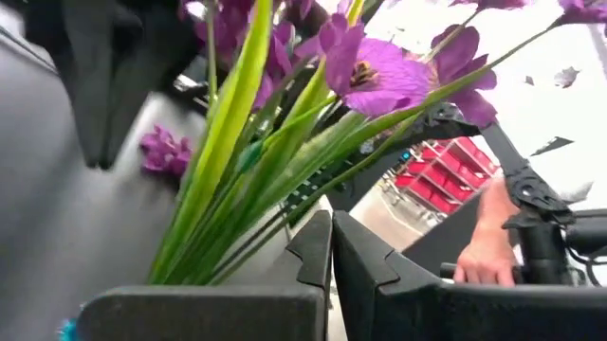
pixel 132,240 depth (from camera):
32.6 cm
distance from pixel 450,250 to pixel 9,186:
227.9 cm
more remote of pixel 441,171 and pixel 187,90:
Pixel 441,171
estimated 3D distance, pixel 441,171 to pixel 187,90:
429.1 cm
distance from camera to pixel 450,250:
209.9 cm
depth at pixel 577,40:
263.3 cm
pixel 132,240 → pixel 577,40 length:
364.1 cm
